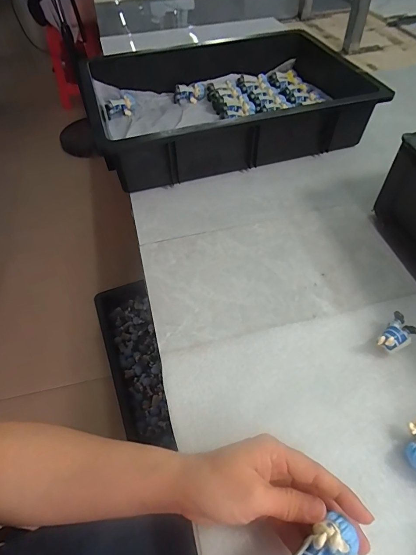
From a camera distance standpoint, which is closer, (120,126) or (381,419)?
(381,419)

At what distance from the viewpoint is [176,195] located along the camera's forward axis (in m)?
0.533

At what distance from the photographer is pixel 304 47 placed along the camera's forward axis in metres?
0.683

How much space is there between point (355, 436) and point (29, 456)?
27.6 cm

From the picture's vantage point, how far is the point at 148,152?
48.7 cm

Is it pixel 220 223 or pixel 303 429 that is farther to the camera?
pixel 220 223

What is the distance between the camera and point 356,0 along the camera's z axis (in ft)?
2.599

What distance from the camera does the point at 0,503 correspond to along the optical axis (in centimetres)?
26.5

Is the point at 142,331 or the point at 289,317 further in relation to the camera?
the point at 142,331

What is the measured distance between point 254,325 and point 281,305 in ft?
0.141

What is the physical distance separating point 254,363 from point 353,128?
0.437 m

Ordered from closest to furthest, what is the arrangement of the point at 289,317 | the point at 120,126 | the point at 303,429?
the point at 303,429, the point at 289,317, the point at 120,126

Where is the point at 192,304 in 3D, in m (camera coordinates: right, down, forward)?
(-0.018, 0.032, 0.404)

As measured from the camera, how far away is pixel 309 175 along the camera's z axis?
0.551 metres

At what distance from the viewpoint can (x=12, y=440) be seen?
286mm

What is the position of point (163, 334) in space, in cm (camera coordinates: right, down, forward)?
(-4.9, 6.2, 37.6)

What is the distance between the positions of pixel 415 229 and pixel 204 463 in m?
0.347

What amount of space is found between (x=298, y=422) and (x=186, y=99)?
2.065 feet

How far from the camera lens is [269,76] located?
0.713 metres

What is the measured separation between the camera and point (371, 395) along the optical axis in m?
0.328

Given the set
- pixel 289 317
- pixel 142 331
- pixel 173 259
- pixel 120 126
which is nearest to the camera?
pixel 289 317

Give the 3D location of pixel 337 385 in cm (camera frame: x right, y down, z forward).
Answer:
(12.6, 10.5, 33.6)

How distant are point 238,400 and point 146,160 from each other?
1.157ft
